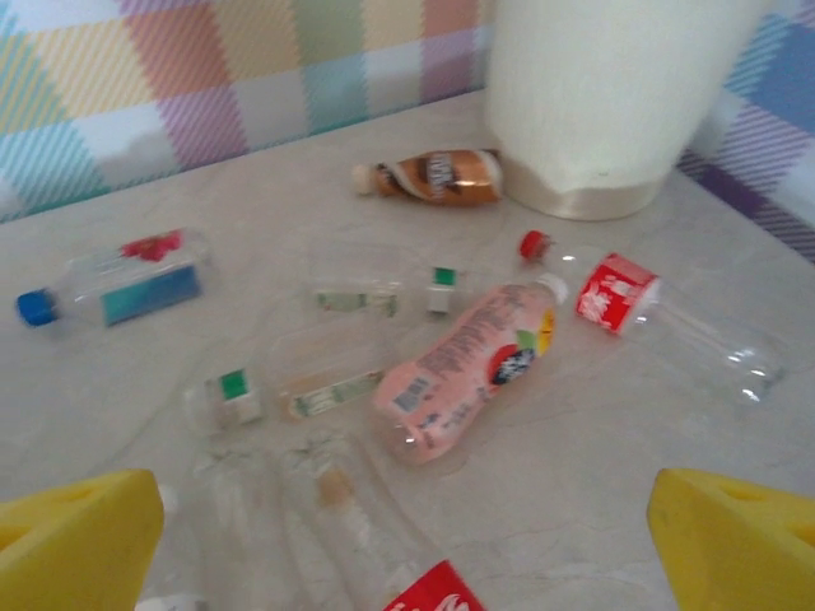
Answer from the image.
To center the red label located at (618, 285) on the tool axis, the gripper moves 18.7 centimeters to the right and 9.9 centimeters down.
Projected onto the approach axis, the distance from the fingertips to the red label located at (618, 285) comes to 32.5 centimeters.
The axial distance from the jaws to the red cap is 40.0 centimeters.
